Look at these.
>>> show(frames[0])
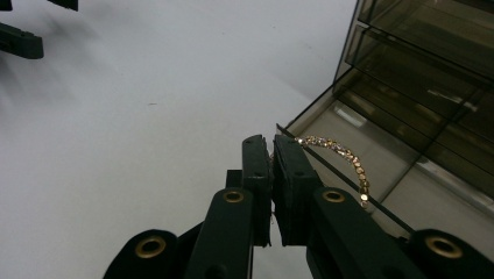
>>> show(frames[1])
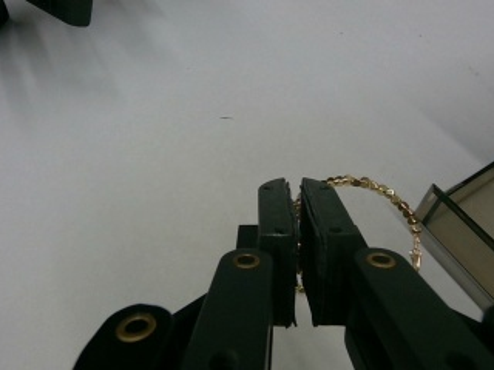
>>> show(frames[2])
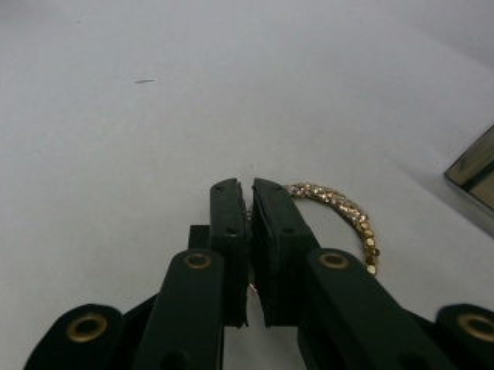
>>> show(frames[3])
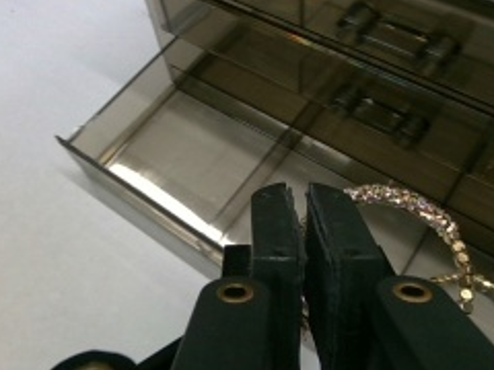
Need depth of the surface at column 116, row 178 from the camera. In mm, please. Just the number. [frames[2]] 124
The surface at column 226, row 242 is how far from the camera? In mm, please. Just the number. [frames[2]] 77
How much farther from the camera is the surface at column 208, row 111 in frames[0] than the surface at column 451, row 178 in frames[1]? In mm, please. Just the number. 51
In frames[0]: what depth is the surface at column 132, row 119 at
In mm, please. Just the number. 225
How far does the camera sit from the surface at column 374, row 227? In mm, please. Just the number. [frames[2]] 112
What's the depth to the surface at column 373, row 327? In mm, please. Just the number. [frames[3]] 69
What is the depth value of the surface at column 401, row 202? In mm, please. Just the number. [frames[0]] 164
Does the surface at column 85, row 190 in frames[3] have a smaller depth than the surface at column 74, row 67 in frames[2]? Nope.
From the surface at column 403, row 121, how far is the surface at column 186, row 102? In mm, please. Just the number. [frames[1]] 137
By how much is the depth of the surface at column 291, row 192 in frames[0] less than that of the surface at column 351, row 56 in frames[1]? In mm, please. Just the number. 152
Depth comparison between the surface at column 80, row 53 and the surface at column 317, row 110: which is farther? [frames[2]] surface at column 80, row 53
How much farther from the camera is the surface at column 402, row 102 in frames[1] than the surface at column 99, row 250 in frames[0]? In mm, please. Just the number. 31
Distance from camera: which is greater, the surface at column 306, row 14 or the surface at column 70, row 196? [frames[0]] surface at column 306, row 14
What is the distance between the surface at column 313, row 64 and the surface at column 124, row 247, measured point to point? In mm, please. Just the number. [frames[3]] 111
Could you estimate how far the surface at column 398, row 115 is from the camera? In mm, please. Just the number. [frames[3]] 153
